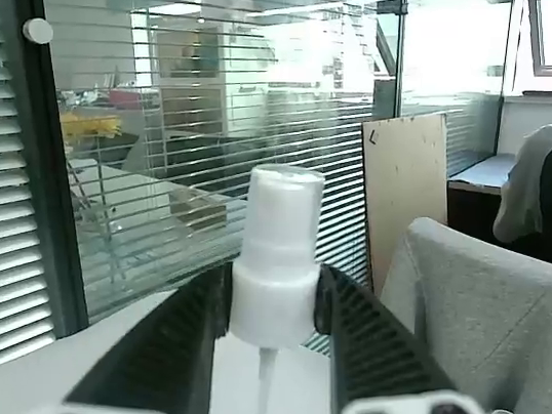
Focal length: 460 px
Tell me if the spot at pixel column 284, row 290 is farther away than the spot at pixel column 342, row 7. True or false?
false

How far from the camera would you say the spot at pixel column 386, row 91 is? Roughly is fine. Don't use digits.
one hundred thirty-five centimetres

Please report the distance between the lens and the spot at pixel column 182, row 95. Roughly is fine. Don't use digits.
eighty-three centimetres

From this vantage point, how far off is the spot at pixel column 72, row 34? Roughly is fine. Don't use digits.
sixty-eight centimetres

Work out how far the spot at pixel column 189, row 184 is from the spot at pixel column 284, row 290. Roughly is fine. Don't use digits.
seventy-eight centimetres

